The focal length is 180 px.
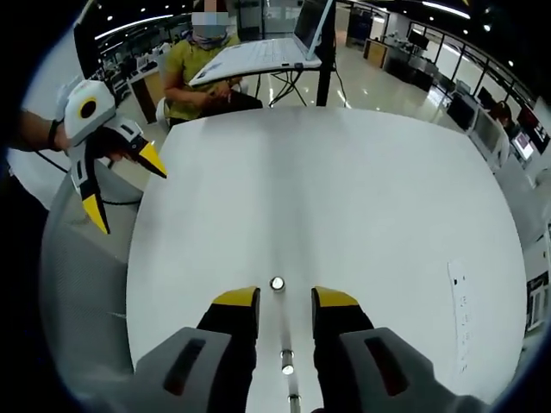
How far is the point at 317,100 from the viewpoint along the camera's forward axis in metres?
0.528

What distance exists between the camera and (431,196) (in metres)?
0.283

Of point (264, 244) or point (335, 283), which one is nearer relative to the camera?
point (335, 283)

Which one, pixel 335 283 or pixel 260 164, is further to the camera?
pixel 260 164

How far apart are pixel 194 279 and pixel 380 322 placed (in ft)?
0.885

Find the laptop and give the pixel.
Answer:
(266, 46)

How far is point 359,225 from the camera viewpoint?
0.854 feet

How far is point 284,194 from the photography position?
0.961ft

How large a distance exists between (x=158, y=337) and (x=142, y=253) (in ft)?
0.475

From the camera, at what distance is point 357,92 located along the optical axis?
6.689 ft

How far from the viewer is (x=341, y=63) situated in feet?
9.309

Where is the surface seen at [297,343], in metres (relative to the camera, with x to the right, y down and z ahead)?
(0.025, 0.172, 0.181)

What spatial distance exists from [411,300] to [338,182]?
0.235 m

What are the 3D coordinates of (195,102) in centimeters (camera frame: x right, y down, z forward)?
(-41.9, -54.0, 76.9)

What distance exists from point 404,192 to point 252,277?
0.311 m

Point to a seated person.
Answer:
(182,66)

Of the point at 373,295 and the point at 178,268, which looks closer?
the point at 373,295

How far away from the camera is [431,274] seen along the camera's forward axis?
205 millimetres

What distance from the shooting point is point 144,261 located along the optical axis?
24.0 centimetres
